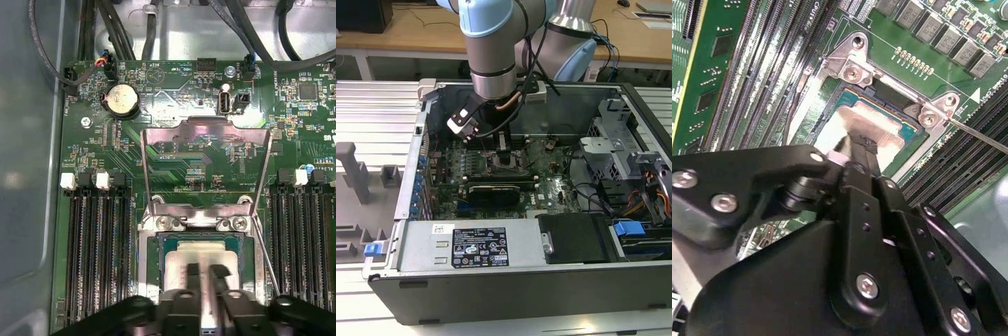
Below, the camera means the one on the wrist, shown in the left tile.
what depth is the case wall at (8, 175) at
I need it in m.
0.137 metres

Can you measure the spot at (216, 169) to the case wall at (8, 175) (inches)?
4.5 inches

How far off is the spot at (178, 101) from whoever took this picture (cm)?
18.4 centimetres

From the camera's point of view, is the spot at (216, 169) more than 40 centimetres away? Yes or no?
No

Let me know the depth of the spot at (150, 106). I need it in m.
0.185 metres

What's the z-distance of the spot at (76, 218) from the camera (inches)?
6.8 inches

